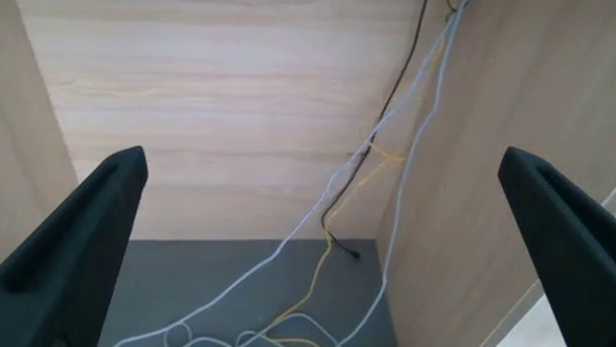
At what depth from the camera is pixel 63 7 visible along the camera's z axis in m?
0.769

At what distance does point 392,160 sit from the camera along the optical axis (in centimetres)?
106.9

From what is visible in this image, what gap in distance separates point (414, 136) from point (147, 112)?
53.5 centimetres

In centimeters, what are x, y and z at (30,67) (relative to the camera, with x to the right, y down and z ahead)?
(-46.9, -17.8, 80.6)

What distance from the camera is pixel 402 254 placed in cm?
106.5

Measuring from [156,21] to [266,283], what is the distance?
638 millimetres

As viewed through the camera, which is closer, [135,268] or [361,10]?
[361,10]

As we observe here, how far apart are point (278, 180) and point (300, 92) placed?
243 millimetres

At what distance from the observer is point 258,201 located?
1130 mm

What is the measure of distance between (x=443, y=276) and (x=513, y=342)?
19.4 centimetres

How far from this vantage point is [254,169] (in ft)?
3.461

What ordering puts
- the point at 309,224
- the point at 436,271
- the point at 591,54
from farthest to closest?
the point at 309,224, the point at 436,271, the point at 591,54

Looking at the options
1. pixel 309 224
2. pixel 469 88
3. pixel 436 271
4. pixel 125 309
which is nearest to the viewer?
pixel 469 88

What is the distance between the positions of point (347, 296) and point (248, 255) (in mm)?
260

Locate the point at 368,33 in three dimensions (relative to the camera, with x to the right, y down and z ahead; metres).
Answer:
(0.104, -0.240, 0.847)

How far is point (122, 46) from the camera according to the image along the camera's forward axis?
0.822m

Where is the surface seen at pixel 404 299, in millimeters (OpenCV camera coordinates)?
(207, 276, 1051)

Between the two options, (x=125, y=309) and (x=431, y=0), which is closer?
(x=431, y=0)

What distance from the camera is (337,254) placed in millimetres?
1210

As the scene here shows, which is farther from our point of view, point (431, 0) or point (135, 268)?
point (135, 268)

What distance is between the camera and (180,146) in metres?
0.993

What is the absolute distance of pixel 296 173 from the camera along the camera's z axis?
1.076 m

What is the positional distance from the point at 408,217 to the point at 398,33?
1.262 feet
